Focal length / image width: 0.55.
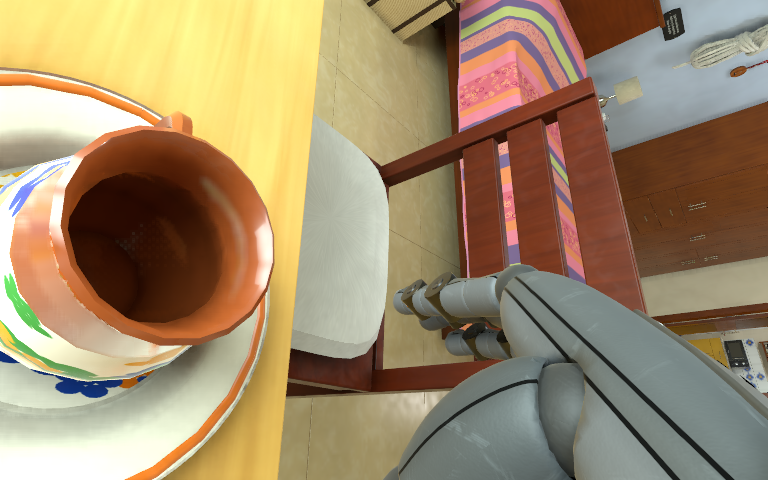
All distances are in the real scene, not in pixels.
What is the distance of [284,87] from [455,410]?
0.297 m

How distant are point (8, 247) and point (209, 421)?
11.4 centimetres

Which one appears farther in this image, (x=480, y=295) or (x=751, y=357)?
(x=751, y=357)

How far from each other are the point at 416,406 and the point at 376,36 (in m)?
1.727

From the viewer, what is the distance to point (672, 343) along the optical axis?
7.4 cm

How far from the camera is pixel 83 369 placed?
13.9cm

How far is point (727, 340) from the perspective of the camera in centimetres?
808.1

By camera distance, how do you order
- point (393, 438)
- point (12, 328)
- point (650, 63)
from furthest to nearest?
point (650, 63) > point (393, 438) > point (12, 328)

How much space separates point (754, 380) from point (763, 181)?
589.3 centimetres

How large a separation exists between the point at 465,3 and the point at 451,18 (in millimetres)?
108

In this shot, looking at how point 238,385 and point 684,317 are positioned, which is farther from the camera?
point 684,317

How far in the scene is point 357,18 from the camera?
2046 millimetres

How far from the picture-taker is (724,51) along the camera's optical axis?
10.095 feet

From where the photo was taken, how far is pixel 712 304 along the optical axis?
18.367 feet

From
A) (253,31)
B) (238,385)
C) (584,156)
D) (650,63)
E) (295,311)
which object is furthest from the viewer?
(650,63)

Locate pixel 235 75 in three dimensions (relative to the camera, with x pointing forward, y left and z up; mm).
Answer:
(288, 99, 109)

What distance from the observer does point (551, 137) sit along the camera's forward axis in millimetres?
2409

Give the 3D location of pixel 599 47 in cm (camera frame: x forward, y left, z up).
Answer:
(309.1, -153.5, 137.1)

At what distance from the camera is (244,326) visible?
0.750 ft

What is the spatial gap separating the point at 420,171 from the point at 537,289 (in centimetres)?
83.4

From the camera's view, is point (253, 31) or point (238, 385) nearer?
point (238, 385)

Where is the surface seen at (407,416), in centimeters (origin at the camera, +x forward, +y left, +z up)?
(162.1, -8.8, -65.9)

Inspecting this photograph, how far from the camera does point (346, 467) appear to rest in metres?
1.328
